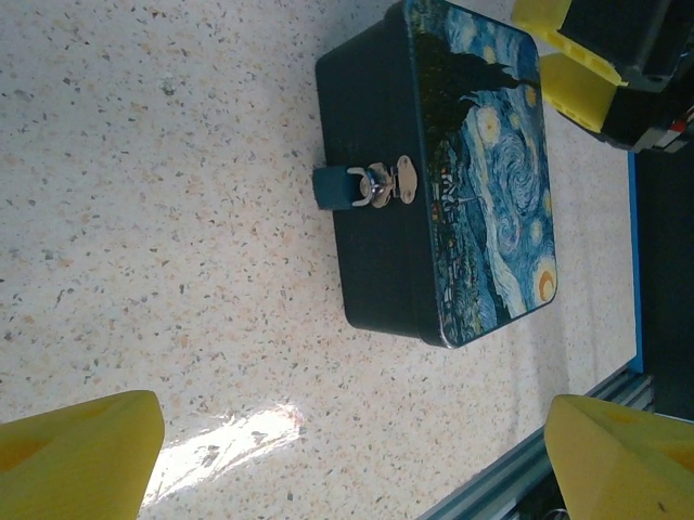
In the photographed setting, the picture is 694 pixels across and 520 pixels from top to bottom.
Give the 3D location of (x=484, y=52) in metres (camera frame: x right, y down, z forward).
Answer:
(0.075, -0.114, 0.230)

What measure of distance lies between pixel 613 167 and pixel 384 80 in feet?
1.631

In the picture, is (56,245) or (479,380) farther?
(479,380)

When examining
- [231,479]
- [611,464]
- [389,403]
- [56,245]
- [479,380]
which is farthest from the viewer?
[479,380]

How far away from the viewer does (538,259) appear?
0.265 m

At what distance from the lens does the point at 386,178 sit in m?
0.213

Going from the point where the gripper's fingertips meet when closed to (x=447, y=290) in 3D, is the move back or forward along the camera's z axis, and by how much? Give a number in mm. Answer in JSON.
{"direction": "forward", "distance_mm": 115}

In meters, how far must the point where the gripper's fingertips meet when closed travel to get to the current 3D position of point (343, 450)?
0.185

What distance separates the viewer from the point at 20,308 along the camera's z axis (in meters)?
0.158

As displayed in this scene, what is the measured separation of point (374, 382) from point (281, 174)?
145mm

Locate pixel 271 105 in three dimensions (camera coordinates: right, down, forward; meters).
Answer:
(-0.041, -0.084, 0.230)

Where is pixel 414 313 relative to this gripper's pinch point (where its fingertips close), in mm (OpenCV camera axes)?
(33, -7, 122)

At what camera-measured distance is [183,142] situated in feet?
0.654

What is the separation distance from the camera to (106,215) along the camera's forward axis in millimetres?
178

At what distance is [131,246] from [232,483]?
128mm

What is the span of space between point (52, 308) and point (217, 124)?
111 millimetres

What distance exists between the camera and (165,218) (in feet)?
0.634

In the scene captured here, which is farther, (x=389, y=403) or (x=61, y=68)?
(x=389, y=403)

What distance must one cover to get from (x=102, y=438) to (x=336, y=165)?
19.5cm

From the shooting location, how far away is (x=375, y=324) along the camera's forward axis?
242 millimetres

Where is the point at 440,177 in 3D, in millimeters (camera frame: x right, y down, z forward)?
(45, -40, 205)

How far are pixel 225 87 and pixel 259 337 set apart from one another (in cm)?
13.0

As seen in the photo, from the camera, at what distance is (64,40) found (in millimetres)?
169

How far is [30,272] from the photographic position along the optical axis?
0.161 m

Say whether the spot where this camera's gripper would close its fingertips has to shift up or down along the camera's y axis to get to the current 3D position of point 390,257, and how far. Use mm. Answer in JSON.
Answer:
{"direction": "up", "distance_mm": 35}

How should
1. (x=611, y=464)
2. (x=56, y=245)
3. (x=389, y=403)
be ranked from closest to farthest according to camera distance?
(x=611, y=464) → (x=56, y=245) → (x=389, y=403)

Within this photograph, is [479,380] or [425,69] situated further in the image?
[479,380]
